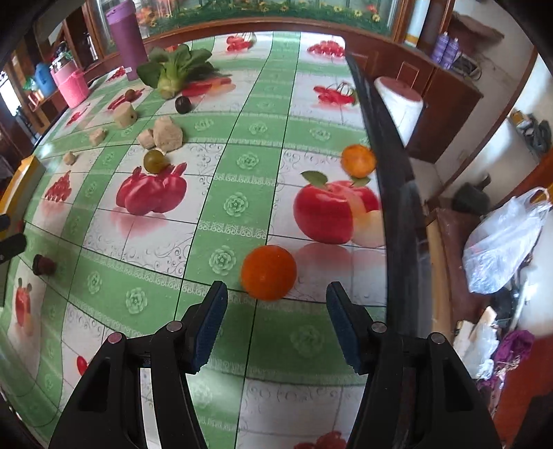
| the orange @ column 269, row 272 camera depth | 12.3 cm |
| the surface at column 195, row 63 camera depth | 25.1 cm |
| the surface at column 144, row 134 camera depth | 18.7 cm |
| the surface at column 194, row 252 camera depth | 15.5 cm |
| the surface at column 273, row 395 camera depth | 11.1 cm |
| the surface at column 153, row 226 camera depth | 16.4 cm |
